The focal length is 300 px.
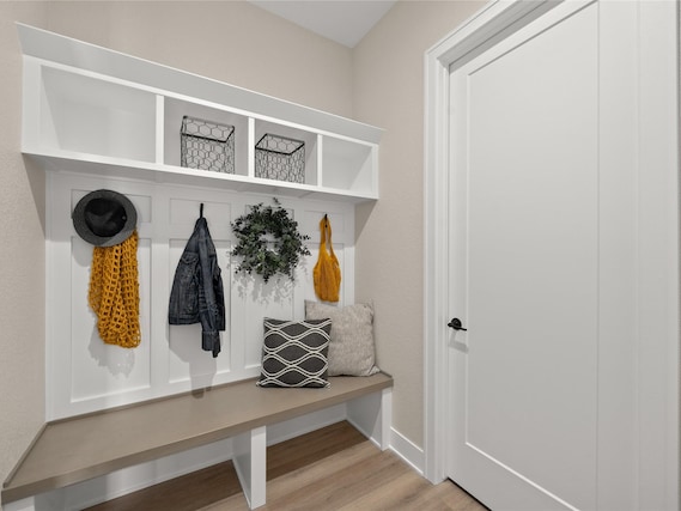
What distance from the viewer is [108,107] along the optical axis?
1.51 meters

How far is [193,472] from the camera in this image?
5.54 feet

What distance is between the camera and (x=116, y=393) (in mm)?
1536

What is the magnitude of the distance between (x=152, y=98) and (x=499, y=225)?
1.72 meters

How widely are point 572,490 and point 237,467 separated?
1.55m

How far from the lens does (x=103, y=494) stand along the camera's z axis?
1.49 m

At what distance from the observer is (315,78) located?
6.99 ft

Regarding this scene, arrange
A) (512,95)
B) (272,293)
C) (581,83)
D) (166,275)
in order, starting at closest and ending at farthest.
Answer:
1. (581,83)
2. (512,95)
3. (166,275)
4. (272,293)

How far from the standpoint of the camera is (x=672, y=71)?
34.2 inches

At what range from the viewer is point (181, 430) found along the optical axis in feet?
4.43

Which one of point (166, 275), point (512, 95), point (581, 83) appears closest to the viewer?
point (581, 83)

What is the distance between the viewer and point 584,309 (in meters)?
1.10

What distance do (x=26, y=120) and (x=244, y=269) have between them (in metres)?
1.10

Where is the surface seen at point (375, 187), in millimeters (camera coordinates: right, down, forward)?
(229, -452, 2016)

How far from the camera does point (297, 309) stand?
2.05 meters

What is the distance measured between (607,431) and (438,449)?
81cm

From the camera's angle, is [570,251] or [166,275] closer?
[570,251]

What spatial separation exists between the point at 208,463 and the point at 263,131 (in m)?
1.94

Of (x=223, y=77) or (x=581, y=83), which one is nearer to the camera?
(x=581, y=83)

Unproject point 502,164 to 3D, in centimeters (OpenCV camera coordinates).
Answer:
(73, -41, 136)

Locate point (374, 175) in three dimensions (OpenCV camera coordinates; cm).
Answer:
(22, -53, 202)

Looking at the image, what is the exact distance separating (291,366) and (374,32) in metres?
2.22

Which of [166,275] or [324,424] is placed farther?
[324,424]
